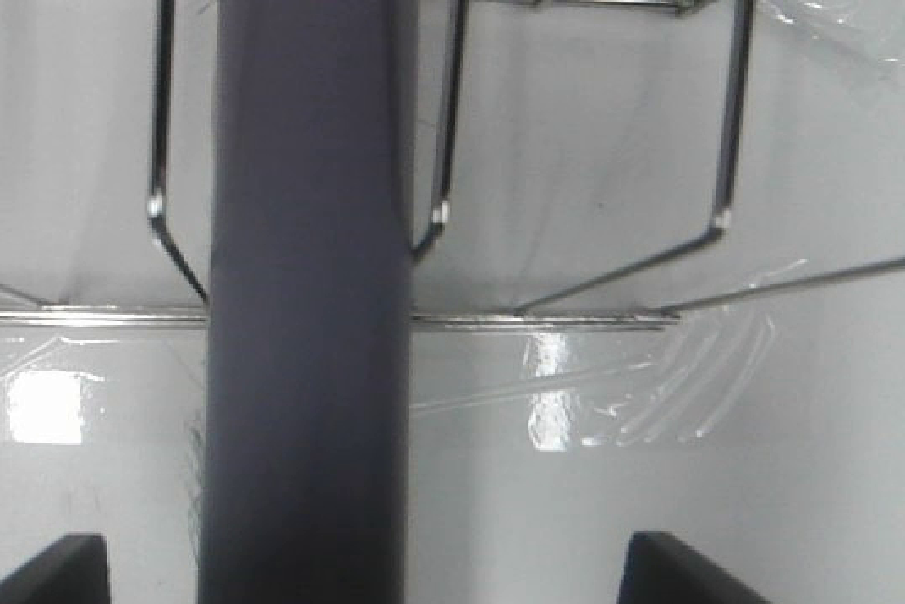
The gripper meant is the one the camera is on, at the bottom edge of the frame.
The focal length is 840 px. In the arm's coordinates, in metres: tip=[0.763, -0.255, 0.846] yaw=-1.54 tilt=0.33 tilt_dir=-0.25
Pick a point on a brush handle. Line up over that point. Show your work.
Brush handle: at (308, 423)
Going straight down, the gripper lands at: (365, 596)
Offset right in the image ≈ -0.009 m
Offset up in the image ≈ 0.026 m
Image right, in the arm's axes = (cos(yaw), sin(yaw)) = (cos(-1.54), sin(-1.54)) = (0.031, -1.000)
Image up, in the arm's axes = (-sin(yaw), cos(yaw)) = (1.000, 0.031)
Move = offset right × image right + offset up × image up = -0.009 × (0.031, -1.000) + 0.026 × (1.000, 0.031) = (0.026, 0.010) m
Target = tip + move = (0.763, -0.255) + (0.026, 0.010) = (0.789, -0.245) m
Length of the move = √(0.026² + 0.010²) = 0.028 m
Lined up before the move (within 0.02 m)? 0.028 ≥ 0.02, so no
